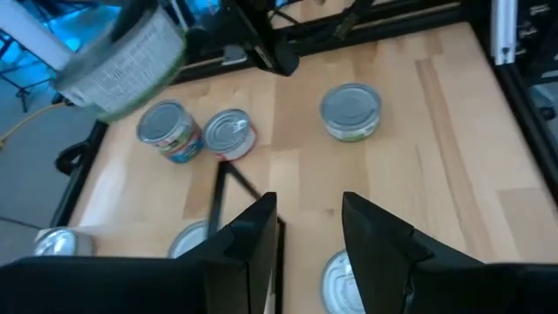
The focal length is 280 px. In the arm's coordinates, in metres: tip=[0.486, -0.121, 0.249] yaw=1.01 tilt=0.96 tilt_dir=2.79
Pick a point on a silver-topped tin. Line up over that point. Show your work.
Silver-topped tin: pixel (340, 283)
Going straight down, the gripper lands at: (356, 296)
Error right in the picture ≈ -0.013 m
Error up in the picture ≈ 0.010 m
Picture right, in the arm's axes = (cos(yaw), sin(yaw)) = (cos(1.01), sin(1.01)) = (0.532, 0.847)
Picture up, in the arm's axes = (-sin(yaw), cos(yaw)) = (-0.847, 0.532)
Move = error right × picture right + error up × picture up = -0.013 × (0.532, 0.847) + 0.010 × (-0.847, 0.532) = (-0.015, -0.006) m
New position = tip + move = (0.486, -0.121) + (-0.015, -0.006) = (0.471, -0.127) m
Length of the move = √((-0.015)² + (-0.006)²) = 0.016 m
Lined up to begin with (within 0.02 m)? 0.016 < 0.02, so yes
